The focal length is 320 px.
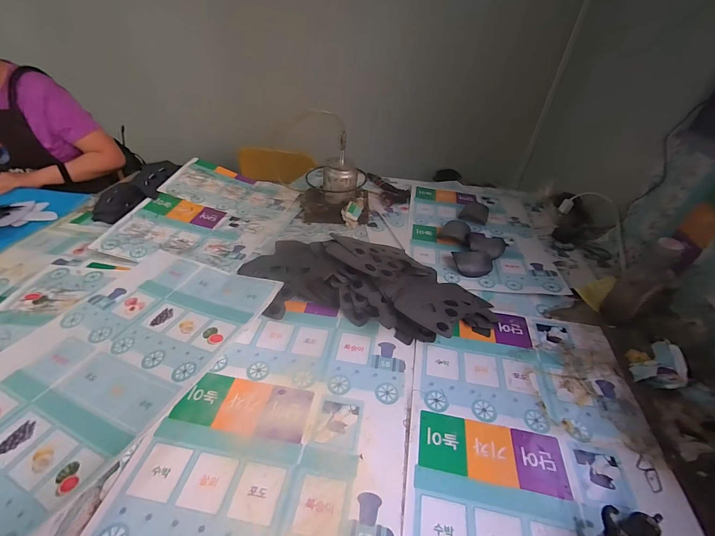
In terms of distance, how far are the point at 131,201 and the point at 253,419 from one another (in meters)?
0.829

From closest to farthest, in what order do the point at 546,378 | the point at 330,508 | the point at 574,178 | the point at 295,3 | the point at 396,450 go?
1. the point at 330,508
2. the point at 396,450
3. the point at 546,378
4. the point at 574,178
5. the point at 295,3

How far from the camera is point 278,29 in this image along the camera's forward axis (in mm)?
2015

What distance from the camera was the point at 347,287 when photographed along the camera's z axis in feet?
2.261

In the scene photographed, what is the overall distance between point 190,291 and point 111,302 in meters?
0.163

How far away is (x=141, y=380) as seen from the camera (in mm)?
546

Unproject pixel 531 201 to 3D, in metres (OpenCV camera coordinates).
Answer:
(0.602, -0.231, 1.122)

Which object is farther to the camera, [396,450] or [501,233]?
[501,233]

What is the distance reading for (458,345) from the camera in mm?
655

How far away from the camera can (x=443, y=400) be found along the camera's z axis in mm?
563

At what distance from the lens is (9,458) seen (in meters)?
0.465

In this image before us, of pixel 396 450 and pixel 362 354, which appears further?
pixel 362 354

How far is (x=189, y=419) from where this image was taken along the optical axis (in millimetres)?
512

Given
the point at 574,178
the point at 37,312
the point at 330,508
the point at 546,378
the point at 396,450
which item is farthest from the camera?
the point at 574,178

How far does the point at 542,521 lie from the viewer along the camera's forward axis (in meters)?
0.435

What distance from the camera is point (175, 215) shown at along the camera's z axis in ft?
3.113

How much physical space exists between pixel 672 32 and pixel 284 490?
5.003ft

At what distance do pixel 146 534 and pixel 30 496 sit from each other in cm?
16.3

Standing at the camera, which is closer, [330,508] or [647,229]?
[330,508]

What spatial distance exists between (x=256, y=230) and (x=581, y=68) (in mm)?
1571

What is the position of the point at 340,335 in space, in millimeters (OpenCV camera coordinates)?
(-35, 137, 656)

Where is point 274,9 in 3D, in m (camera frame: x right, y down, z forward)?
(-0.502, -1.571, 1.971)

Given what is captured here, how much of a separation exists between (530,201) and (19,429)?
53.86 inches
